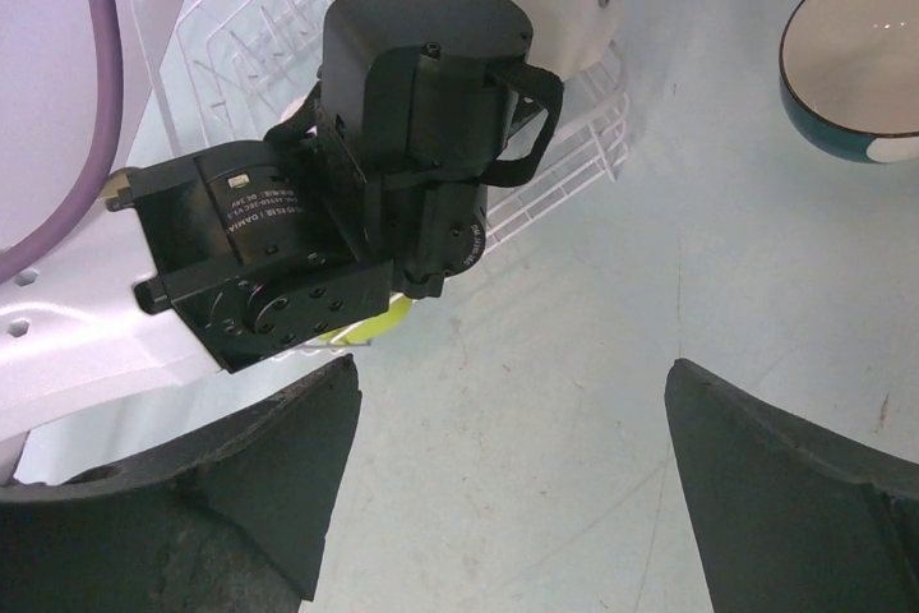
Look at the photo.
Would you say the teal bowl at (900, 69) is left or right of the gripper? Right.
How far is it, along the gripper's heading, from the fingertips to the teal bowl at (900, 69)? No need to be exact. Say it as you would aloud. Twenty-three centimetres.
